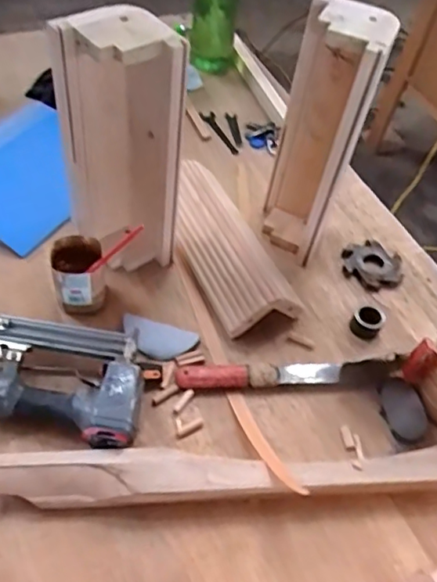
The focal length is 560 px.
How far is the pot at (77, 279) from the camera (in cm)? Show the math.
Opposite edges: (76, 234), (76, 314)
Physical span across the line of sight ~ 12.0 cm
Apparent span = 314 - 234 = 80 px
Distance from the camera = focal length * physical span / apparent span = 560 * 12.0 / 80 = 84.0 cm
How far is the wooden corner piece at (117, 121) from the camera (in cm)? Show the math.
Opposite edges: (112, 5), (147, 264)
Physical span across the line of sight ~ 36.8 cm
Apparent span = sqrt((147 - 112)**2 + (264 - 5)**2) = 261 px
Distance from the camera = focal length * physical span / apparent span = 560 * 36.8 / 261 = 79.0 cm
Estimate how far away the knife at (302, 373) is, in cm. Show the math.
Opposite edges: (175, 380), (396, 370)
Physical span across the line of sight ~ 32.0 cm
Apparent span = sqrt((396 - 175)**2 + (380 - 370)**2) = 221 px
Distance from the camera = focal length * physical span / apparent span = 560 * 32.0 / 221 = 81.1 cm
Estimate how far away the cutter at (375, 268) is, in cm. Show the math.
Opposite edges: (342, 265), (402, 265)
Physical span across the line of sight ~ 10.2 cm
Apparent span = 402 - 342 = 60 px
Distance from the camera = focal length * physical span / apparent span = 560 * 10.2 / 60 = 95.2 cm
